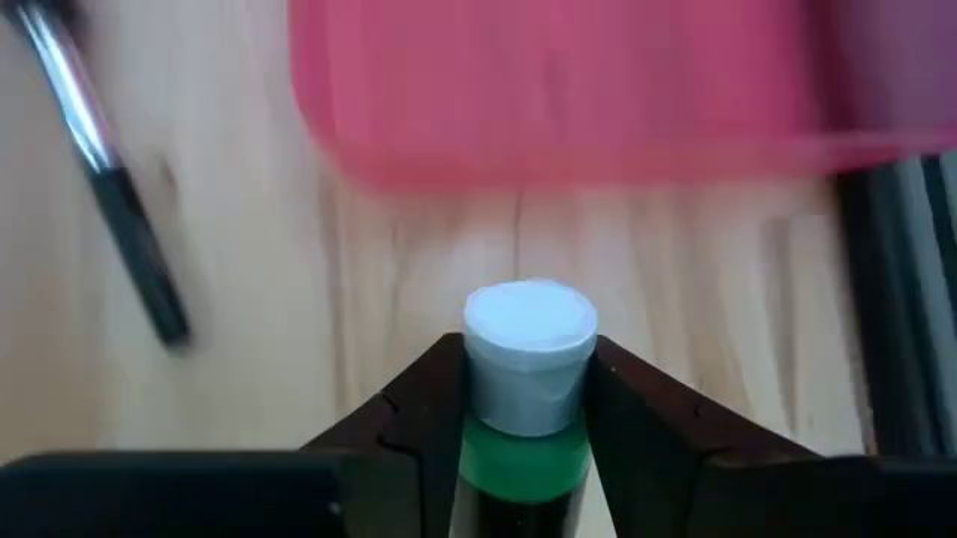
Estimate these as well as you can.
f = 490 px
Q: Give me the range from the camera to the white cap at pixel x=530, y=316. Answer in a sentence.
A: Measured from the camera, the white cap at pixel x=530, y=316 is 9.3 centimetres away.
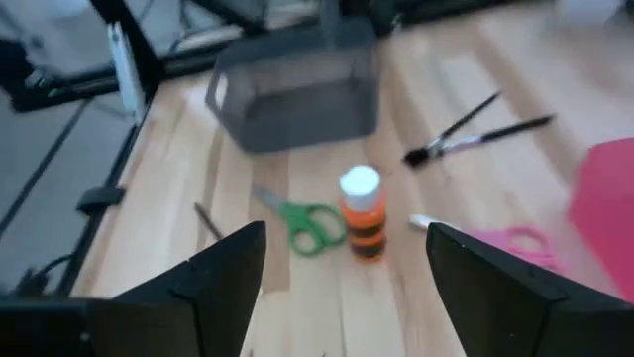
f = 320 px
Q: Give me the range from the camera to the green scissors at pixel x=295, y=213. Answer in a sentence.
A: Measured from the camera, the green scissors at pixel x=295, y=213 is 33.1 centimetres away.
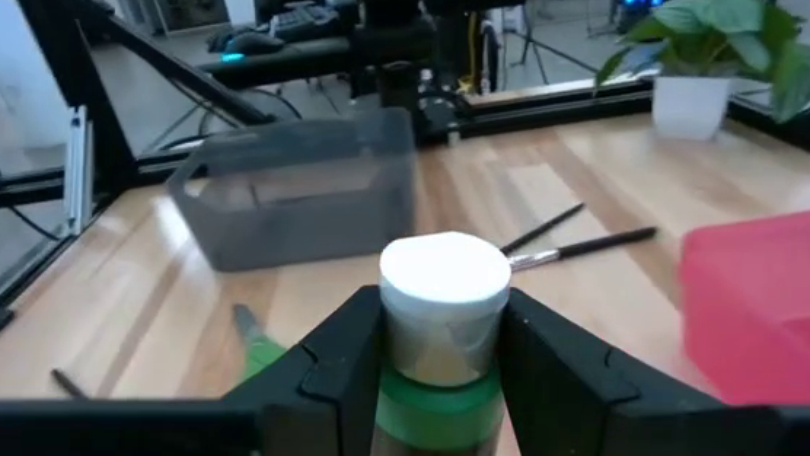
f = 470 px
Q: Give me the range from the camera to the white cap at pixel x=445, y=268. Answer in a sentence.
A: Measured from the camera, the white cap at pixel x=445, y=268 is 9.3 centimetres away.
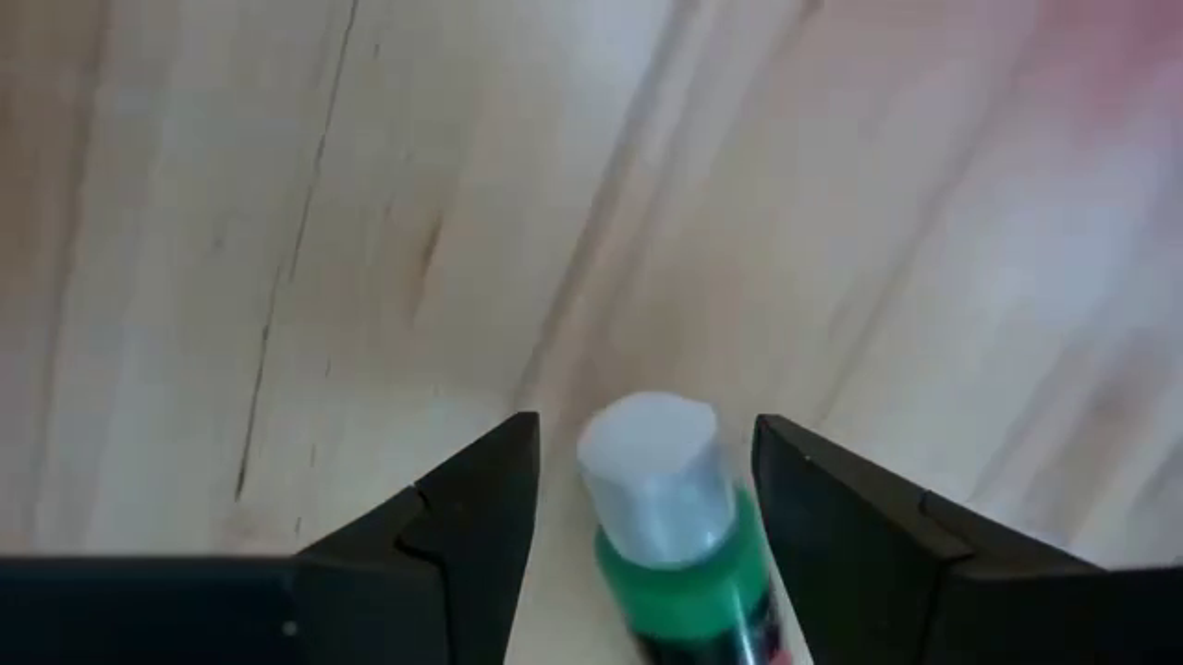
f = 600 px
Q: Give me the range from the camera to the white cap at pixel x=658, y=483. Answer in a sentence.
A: Measured from the camera, the white cap at pixel x=658, y=483 is 10.4 centimetres away.
